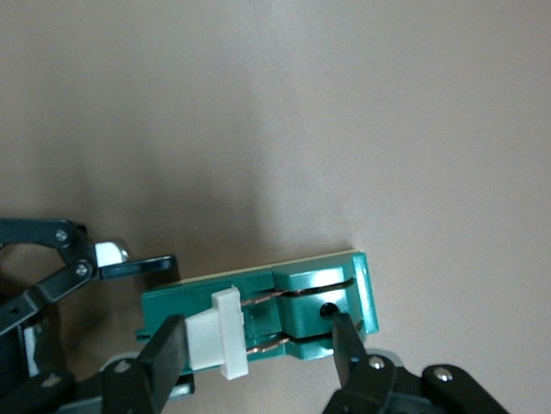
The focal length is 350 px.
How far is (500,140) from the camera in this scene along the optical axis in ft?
0.713

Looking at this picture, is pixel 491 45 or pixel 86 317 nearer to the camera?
pixel 86 317

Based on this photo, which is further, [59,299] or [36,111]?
[36,111]

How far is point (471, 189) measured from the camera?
8.44 inches

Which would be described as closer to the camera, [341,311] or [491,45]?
[341,311]

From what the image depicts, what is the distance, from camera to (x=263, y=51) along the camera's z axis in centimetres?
21.4

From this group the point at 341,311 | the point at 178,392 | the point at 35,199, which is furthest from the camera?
the point at 35,199

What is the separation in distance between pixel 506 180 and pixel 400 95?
0.087 meters

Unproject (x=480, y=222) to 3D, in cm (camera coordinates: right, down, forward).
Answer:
(12.9, 1.0, 21.3)

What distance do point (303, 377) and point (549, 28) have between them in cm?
27.5

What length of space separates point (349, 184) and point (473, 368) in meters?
0.137

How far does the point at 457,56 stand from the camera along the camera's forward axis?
220 mm

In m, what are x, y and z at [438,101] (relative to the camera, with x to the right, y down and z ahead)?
(0.104, -0.067, 0.217)

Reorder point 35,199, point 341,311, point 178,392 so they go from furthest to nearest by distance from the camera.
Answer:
point 35,199 > point 178,392 > point 341,311

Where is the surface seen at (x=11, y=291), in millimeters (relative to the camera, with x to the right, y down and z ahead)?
(-151, 48, 197)

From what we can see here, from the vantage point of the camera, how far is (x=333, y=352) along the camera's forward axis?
0.152 metres

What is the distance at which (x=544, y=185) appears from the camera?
0.217m

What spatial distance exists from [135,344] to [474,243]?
0.214 metres

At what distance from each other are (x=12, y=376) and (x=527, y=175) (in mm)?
304

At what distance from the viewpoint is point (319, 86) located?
0.214 metres

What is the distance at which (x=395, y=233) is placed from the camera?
8.29 inches

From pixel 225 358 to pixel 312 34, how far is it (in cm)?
19.2

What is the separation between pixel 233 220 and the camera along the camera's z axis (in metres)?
0.206
